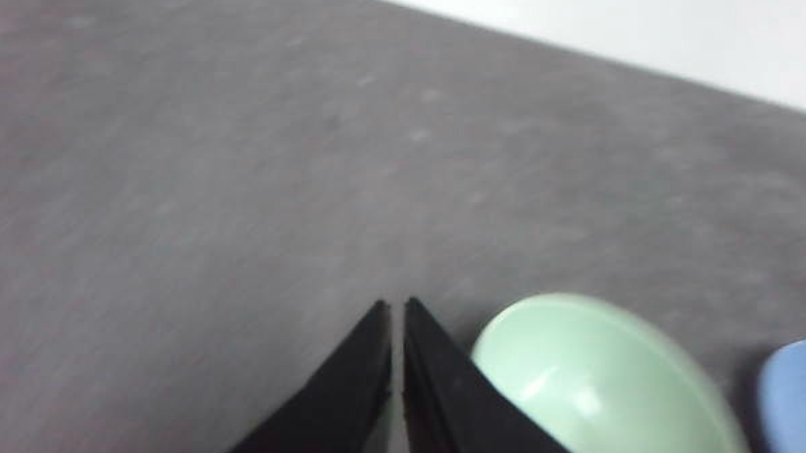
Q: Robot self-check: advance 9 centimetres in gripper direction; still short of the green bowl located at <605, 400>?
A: yep
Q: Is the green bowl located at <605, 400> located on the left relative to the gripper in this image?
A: nope
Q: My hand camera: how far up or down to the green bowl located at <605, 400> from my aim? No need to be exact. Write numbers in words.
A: down by eighteen centimetres
